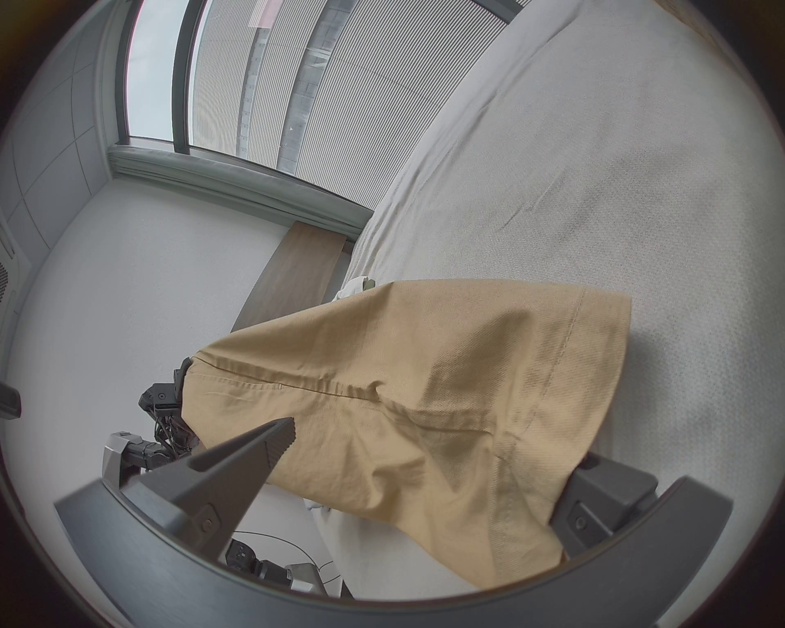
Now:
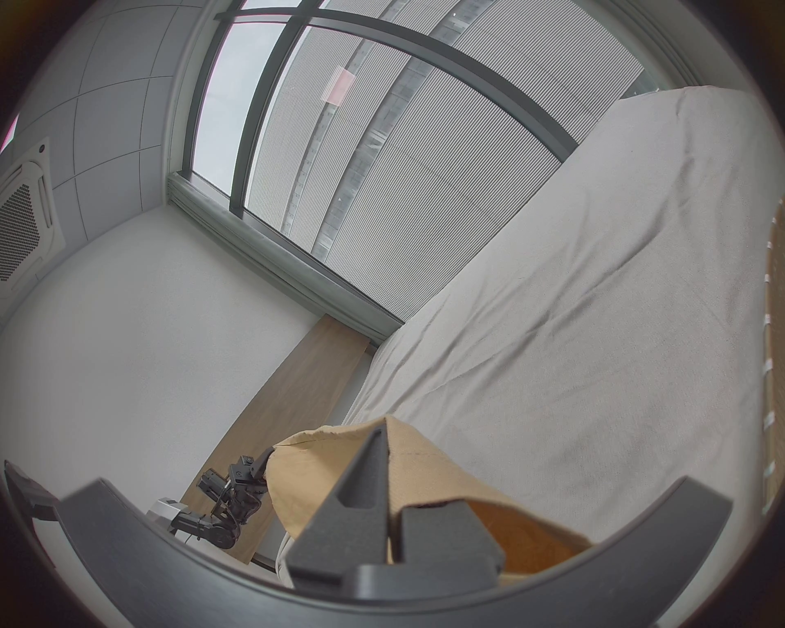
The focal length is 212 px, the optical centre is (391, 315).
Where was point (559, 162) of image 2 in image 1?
[505, 24]
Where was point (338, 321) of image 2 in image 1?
[310, 226]
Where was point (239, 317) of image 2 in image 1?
[209, 246]
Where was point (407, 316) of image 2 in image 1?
[379, 203]
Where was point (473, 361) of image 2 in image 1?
[436, 166]
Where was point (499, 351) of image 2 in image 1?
[457, 142]
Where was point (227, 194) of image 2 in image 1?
[169, 140]
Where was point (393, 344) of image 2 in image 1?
[368, 229]
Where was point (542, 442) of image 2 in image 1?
[510, 148]
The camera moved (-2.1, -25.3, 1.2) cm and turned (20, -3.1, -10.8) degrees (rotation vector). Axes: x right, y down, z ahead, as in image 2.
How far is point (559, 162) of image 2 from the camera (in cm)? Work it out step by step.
In image 1: (505, 24)
Lens distortion: too large to triangulate
Depth ≈ 70.0 cm
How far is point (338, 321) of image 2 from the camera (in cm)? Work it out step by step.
In image 1: (310, 226)
Lens distortion: too large to triangulate
Depth ≈ 154.8 cm
